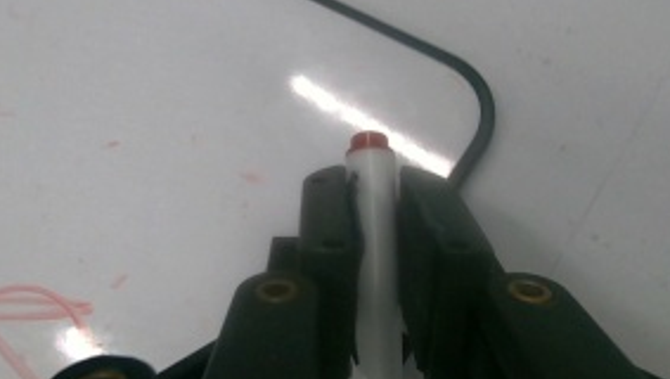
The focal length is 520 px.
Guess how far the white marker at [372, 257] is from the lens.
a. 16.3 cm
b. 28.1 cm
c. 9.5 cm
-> c. 9.5 cm
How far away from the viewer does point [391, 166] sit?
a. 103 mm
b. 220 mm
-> a. 103 mm
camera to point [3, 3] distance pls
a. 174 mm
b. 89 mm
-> a. 174 mm
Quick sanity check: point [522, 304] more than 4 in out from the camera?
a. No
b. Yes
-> a. No
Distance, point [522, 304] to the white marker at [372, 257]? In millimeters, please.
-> 32 mm
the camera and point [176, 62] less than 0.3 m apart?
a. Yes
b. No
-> a. Yes
